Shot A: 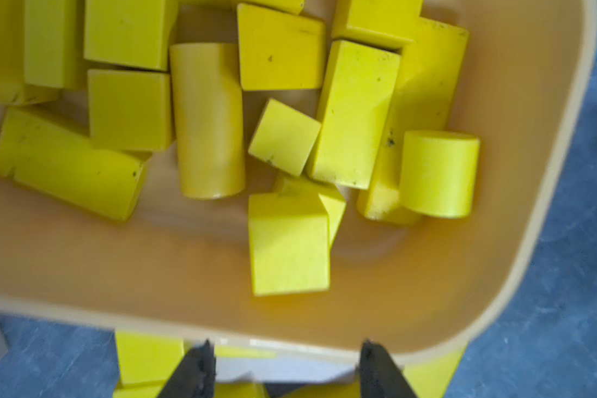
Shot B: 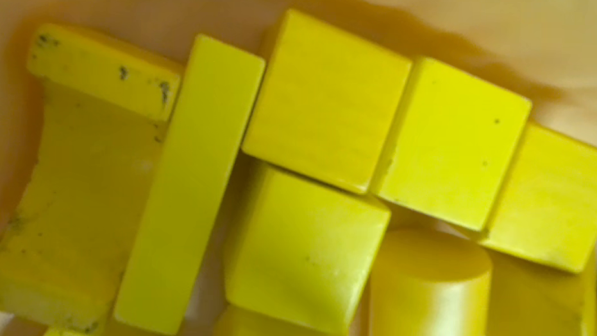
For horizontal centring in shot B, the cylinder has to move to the left.
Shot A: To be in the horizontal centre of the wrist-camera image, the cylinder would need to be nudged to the right.
